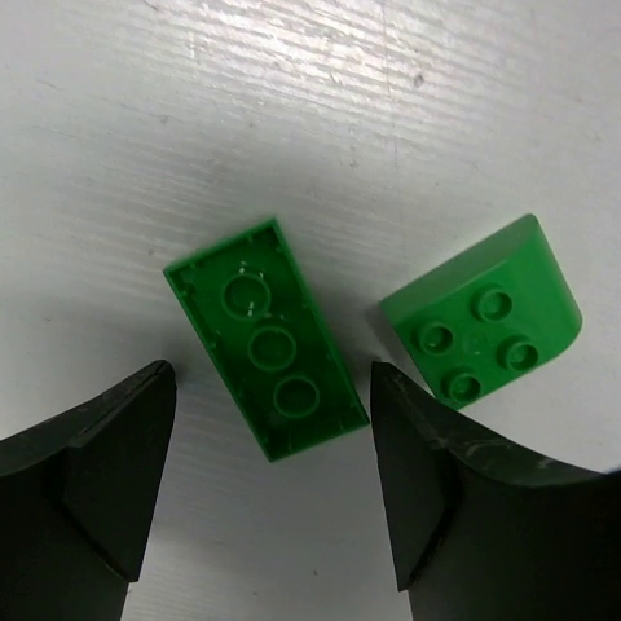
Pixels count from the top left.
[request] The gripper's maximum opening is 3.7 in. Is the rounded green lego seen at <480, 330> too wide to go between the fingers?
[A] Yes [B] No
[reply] B
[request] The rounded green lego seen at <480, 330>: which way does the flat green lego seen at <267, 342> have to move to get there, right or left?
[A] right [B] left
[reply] A
